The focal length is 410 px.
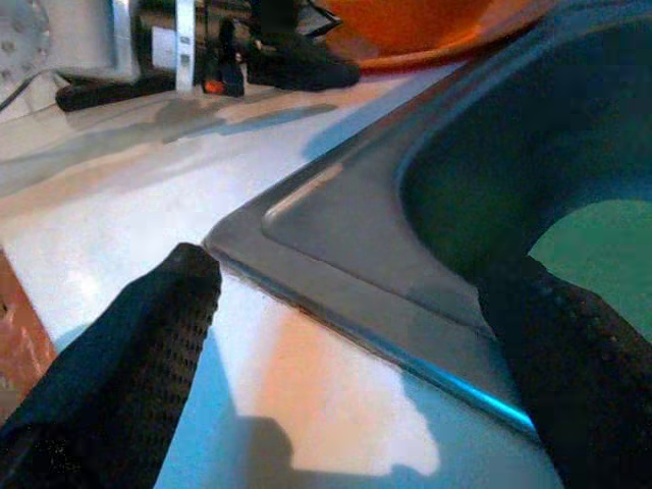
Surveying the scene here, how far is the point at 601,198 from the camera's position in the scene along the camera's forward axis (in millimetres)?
367

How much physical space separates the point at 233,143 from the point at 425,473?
237mm

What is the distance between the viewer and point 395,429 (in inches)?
3.87

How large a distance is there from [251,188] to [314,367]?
12.4 cm

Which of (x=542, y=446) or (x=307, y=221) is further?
(x=307, y=221)

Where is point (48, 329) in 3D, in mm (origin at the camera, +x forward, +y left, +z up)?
(170, 115, -37)

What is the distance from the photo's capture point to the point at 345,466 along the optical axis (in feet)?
0.313

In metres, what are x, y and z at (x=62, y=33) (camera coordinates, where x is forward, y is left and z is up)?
(0.225, 0.144, 0.115)

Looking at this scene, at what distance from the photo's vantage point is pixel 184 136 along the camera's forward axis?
0.310 meters

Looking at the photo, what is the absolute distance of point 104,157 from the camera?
1.042 ft

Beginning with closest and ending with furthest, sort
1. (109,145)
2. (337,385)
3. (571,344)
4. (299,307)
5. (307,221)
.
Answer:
(571,344), (337,385), (299,307), (307,221), (109,145)

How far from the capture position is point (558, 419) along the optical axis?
7.4 cm

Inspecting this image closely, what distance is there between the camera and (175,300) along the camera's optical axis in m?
0.076

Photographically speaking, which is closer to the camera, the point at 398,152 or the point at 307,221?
the point at 307,221

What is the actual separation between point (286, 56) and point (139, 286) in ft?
0.757

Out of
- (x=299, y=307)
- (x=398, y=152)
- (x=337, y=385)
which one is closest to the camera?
(x=337, y=385)

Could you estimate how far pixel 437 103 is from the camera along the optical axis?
25.6cm

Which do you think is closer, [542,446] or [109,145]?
[542,446]

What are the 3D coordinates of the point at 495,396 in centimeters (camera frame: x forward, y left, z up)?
(9.6, -4.0, -3.7)

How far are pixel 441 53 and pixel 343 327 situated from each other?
0.873 ft

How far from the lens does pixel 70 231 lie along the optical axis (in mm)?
236

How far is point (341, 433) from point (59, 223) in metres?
0.230

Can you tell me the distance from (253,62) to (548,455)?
0.261 m
